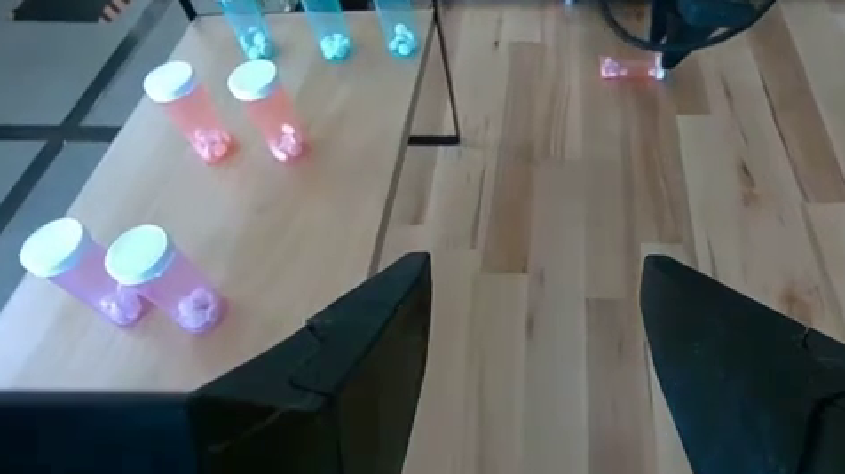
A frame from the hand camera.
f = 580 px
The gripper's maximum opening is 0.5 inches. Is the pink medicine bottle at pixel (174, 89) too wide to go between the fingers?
yes
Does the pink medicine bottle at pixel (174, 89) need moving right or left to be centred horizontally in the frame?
right
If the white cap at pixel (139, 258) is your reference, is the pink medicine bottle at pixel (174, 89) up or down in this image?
up
